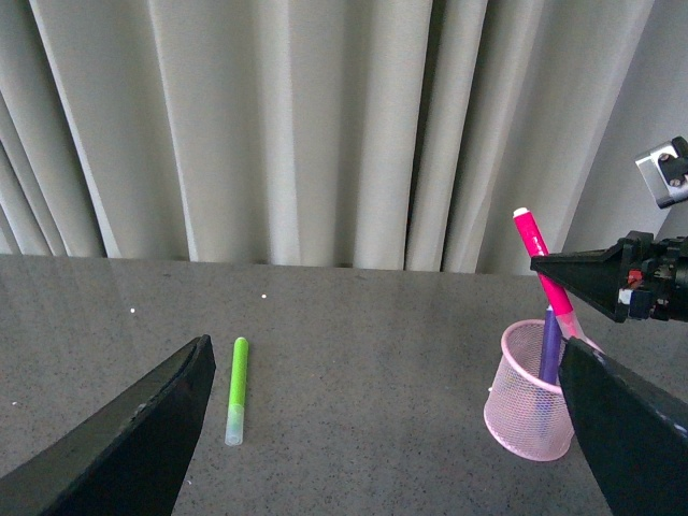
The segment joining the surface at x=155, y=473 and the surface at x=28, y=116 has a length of 24.2 in.
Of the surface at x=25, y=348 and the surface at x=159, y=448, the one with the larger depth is the surface at x=25, y=348.
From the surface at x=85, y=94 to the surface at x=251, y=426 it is 17.3 in.
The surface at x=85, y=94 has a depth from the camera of 20.3 in.
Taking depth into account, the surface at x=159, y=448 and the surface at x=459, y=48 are 20.5 in apart.
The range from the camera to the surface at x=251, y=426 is 16.0 in.
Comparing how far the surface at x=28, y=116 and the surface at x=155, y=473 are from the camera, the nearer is the surface at x=155, y=473.
